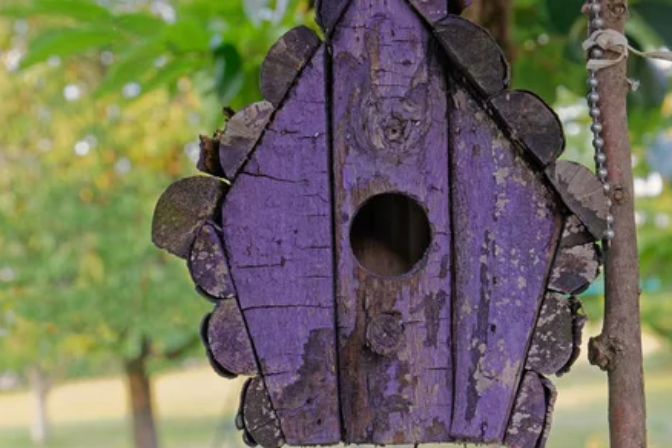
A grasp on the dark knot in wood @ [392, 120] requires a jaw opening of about 3.4 centimetres.
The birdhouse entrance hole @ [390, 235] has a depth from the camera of 79.8 centimetres.
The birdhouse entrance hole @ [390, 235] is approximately 3.9 centimetres in width.
